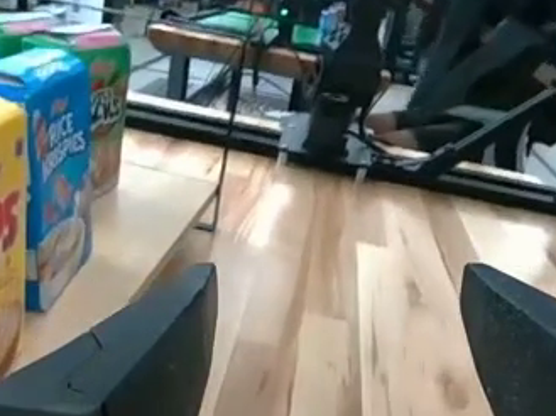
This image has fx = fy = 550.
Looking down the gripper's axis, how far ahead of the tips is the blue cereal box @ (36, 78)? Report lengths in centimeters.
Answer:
Approx. 16.7 centimeters.
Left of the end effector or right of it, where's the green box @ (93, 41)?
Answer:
left
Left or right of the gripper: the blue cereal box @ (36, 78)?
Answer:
Left!
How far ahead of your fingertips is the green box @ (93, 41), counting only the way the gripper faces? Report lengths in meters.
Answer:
About 0.297 meters along the axis.
